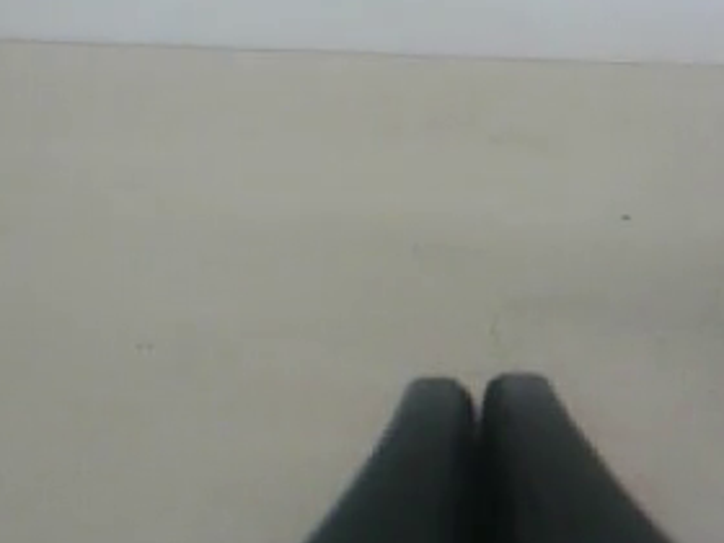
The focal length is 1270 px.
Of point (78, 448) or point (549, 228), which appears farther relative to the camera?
point (549, 228)

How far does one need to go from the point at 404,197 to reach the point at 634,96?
0.509 feet

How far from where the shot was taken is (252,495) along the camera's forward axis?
16.30 inches

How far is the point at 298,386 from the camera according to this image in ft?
1.496

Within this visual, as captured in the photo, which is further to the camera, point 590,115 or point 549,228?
point 590,115

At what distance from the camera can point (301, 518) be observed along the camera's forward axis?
40.2 cm

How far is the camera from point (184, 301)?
0.508 meters

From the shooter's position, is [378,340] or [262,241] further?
[262,241]

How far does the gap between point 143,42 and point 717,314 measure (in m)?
0.397

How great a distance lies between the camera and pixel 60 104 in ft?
2.198

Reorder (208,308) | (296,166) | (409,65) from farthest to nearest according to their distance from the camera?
(409,65) > (296,166) > (208,308)

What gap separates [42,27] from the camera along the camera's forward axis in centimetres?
74.3

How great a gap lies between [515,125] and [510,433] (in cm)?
53.0

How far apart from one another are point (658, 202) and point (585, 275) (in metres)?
0.073

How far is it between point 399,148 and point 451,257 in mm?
107

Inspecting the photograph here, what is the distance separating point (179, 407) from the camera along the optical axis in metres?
0.454

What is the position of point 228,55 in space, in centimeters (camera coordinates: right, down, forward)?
(-7.4, -12.1, 71.6)

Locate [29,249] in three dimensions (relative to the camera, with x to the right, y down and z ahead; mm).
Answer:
(-137, -10, 549)

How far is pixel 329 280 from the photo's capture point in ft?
1.681

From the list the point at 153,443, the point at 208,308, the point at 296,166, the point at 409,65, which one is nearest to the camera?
the point at 153,443

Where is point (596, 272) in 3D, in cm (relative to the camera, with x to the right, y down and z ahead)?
(9.3, 0.1, 50.4)

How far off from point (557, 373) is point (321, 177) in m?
0.186

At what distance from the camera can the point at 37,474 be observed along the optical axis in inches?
16.92
